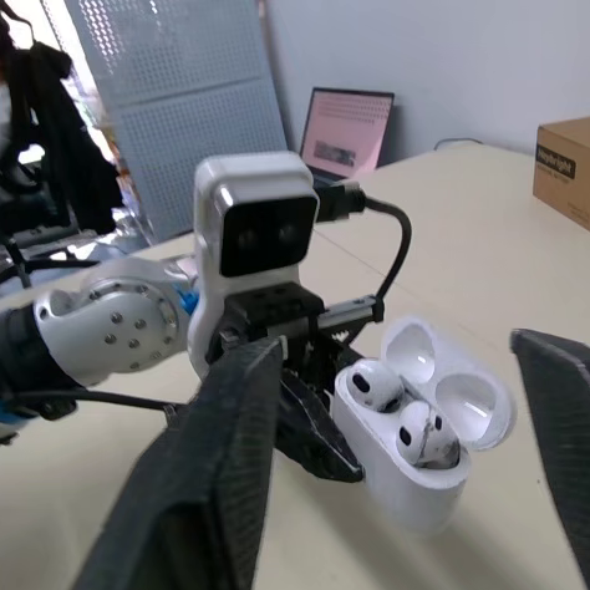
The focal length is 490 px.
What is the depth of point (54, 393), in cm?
25.9
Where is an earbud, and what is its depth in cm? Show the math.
Pixel: (428, 444)
Edges: (428, 405), (428, 467)
Span in the image = 467 - 405 = 62 px
Physical span: about 1.7 cm
Distance from the camera = focal length * physical span / span in the image = 490 * 1.7 / 62 = 13.4 cm
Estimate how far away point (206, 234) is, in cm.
20.1
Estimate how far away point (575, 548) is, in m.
0.077
